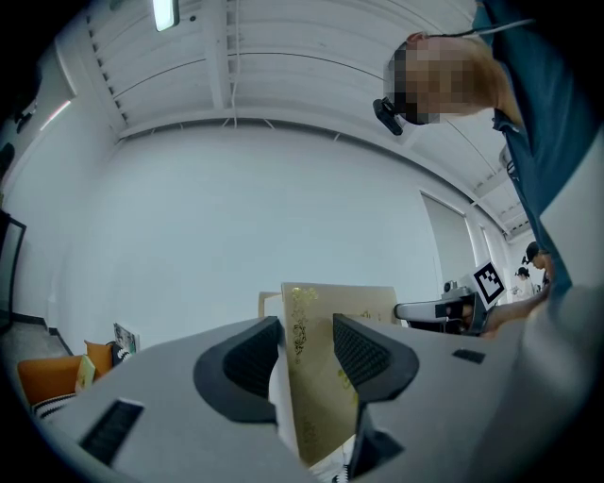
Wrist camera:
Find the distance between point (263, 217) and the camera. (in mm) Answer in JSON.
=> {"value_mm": 834}
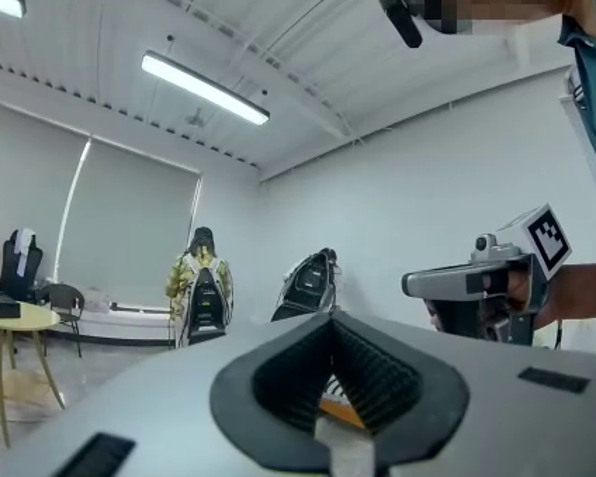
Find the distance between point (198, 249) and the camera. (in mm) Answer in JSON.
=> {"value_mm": 1640}
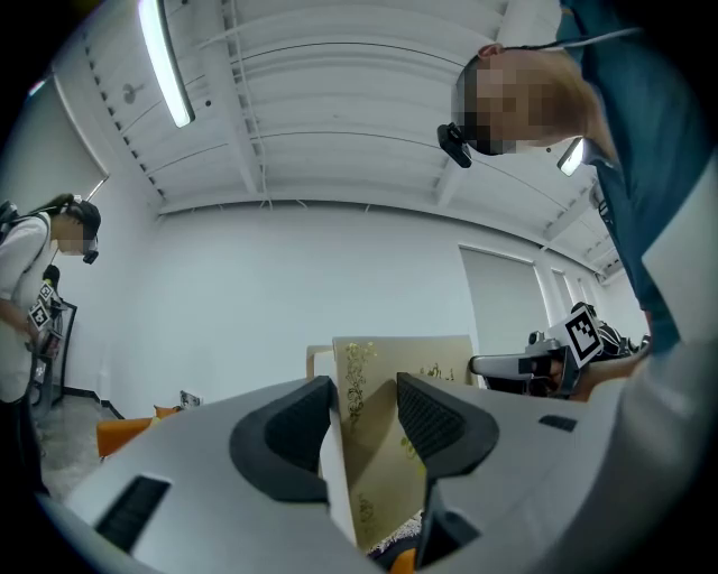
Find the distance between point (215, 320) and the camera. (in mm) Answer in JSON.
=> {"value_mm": 1105}
